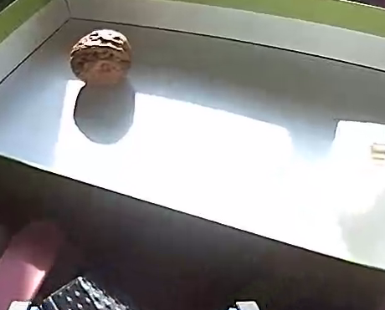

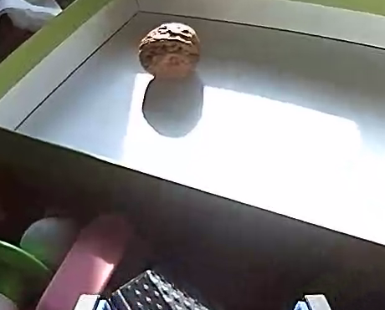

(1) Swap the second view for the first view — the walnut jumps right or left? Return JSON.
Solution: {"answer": "left"}
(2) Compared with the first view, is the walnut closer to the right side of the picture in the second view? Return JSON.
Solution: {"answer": "yes"}
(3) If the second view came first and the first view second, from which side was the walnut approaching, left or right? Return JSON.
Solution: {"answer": "right"}
